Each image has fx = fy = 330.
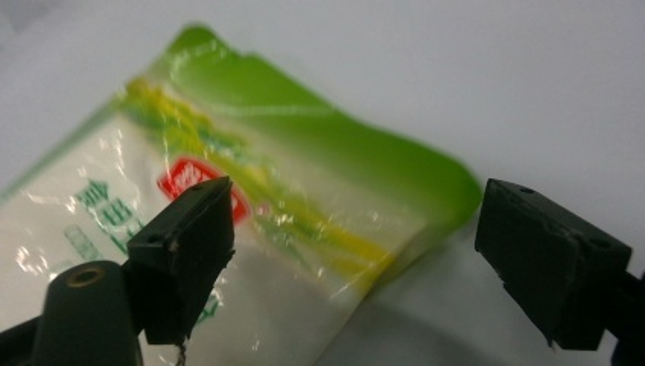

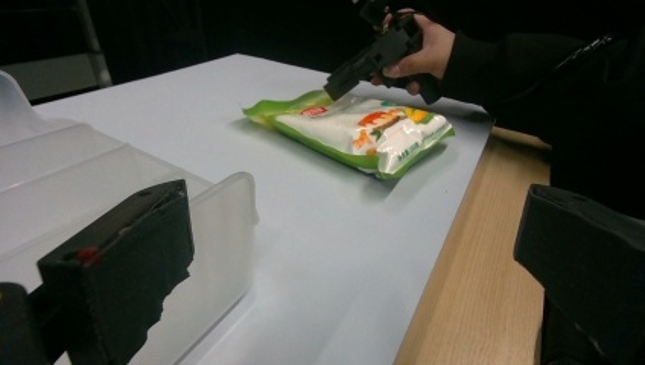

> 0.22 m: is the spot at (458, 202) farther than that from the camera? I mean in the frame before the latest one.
Nope.
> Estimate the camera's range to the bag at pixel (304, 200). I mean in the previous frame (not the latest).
0.117 m or so.
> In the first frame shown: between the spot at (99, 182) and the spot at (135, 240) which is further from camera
The spot at (99, 182), I'd say.
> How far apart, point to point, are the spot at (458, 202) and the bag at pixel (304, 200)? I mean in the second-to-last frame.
Estimated: 0.054 m.
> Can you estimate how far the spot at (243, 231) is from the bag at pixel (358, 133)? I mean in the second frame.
Around 0.184 m, point to point.
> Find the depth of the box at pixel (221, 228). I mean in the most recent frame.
0.143 m or so.
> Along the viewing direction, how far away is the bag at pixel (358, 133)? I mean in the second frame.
Around 0.315 m.
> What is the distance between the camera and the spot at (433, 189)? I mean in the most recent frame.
Depth: 0.306 m.
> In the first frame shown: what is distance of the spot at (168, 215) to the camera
0.074 m, roughly.
